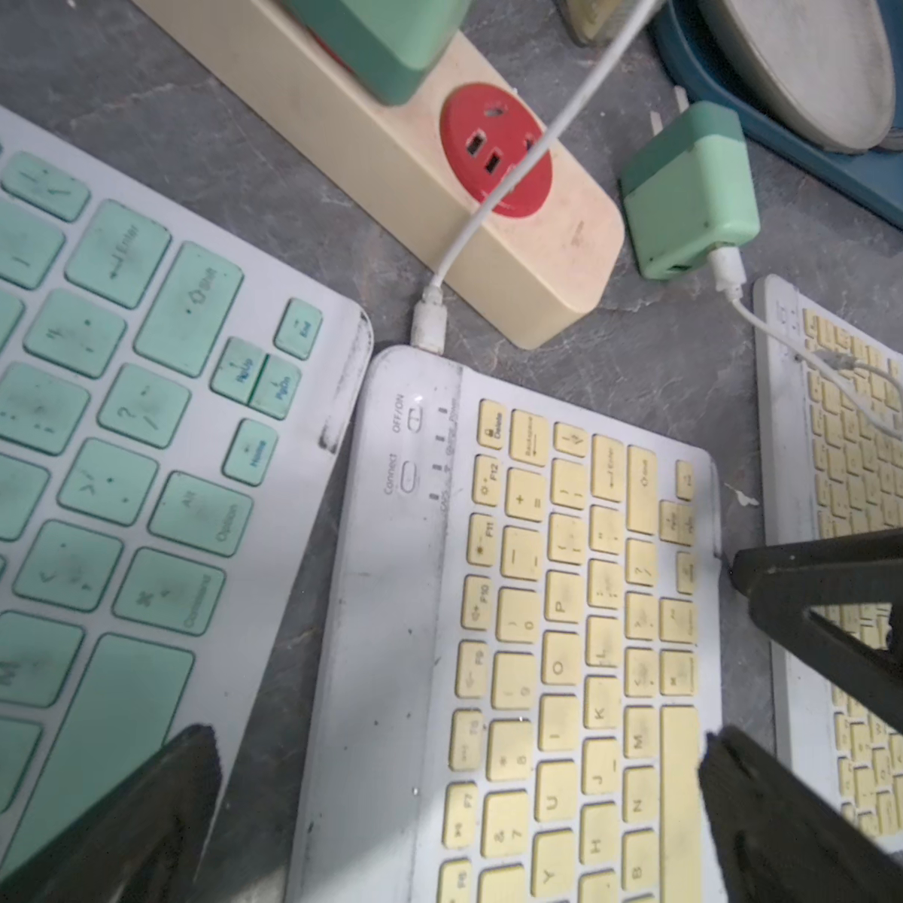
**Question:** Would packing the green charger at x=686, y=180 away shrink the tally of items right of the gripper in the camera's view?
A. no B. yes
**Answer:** B

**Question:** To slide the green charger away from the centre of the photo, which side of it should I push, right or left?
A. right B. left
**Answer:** B

